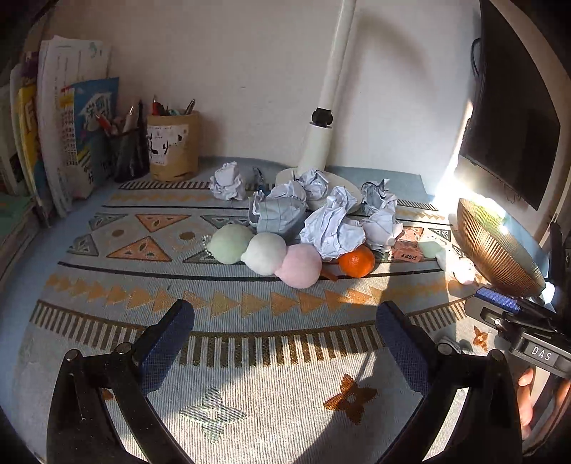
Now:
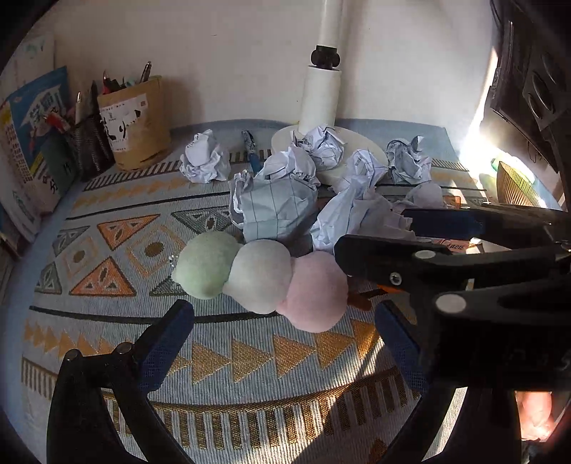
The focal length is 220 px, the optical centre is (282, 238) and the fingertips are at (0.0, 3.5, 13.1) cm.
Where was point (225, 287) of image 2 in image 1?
[242, 256]
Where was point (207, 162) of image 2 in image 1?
[231, 185]
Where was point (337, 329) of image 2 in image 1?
[314, 293]
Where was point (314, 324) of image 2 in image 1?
[299, 283]
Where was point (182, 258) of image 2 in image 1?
[217, 236]
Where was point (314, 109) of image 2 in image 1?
[310, 156]
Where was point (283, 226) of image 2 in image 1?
[283, 225]
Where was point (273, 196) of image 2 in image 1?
[279, 205]
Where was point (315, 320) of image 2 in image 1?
[299, 282]
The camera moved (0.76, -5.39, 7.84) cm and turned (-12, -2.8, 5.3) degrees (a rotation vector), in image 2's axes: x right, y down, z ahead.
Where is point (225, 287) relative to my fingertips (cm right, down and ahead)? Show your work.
Match in image 1: (242, 256)
Lens distortion: small
Corrected for the turn = (242, 256) rotated by (12, 2.8, -5.3) degrees = (253, 213)
Disparity in y = 213 - 287 = -74 px
Pixels from centre = 213 - 238 = -25 px
Depth = (focal length · move down - pixels from centre · move ahead) / disparity = (220 · (-5.39) - (-25) · 7.84) / (-74) = (-1185.8 - (-196)) / (-74) = -989.8 / (-74) = 13.4 cm
Right of the camera ≈ -3.6 cm
Down from the camera ≈ 3.1 cm
From the fingertips = (right, down, depth) - fingertips = (-3.6, 3.1, 13.4) - (0.0, 3.5, 13.1) = (-3.6, -0.4, 0.3) cm
Between the fingers? maybe
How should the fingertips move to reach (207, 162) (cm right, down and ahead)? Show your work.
Match in image 1: (231, 185)
Lens distortion: too large to triangulate
Depth ≈ 20.3 cm
Right of the camera ≈ -7.5 cm
Down from the camera ≈ -7.6 cm
From the fingertips = (right, down, depth) - fingertips = (-7.5, -7.6, 20.3) - (0.0, 3.5, 13.1) = (-7.5, -11.1, 7.2) cm
Between the fingers? no
